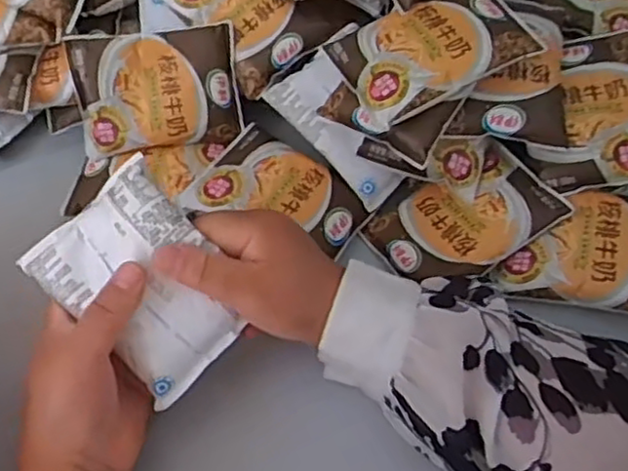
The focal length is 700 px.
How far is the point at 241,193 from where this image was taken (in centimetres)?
54.4

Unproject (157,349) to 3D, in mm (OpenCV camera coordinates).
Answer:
(-92, 67, 423)

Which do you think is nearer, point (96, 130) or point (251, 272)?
point (251, 272)

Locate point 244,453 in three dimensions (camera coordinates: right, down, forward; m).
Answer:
(-0.045, 0.141, 0.462)

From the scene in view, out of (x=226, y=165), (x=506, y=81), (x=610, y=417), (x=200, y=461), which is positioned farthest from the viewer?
(x=226, y=165)

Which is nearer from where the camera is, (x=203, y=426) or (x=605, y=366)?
(x=605, y=366)

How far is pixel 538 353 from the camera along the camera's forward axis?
16.08 inches

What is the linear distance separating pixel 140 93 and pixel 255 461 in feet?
0.971

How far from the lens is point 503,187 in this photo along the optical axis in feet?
1.673

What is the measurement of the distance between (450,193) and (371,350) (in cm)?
16.2

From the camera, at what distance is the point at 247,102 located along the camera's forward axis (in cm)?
58.2

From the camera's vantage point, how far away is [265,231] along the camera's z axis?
422 mm

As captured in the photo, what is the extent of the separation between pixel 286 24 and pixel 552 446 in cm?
37.0

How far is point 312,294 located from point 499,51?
0.690 feet

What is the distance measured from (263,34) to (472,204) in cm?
21.7

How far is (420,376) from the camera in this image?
16.05 inches

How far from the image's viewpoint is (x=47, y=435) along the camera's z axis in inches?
15.21

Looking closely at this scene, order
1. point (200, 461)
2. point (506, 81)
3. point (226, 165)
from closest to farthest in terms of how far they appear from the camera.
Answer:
point (200, 461) → point (506, 81) → point (226, 165)

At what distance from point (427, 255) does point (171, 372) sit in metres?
0.199

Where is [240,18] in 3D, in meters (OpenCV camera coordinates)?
(-0.061, -0.179, 0.575)

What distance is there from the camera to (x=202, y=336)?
0.427m

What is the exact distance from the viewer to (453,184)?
1.690 ft

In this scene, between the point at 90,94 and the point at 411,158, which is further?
the point at 90,94
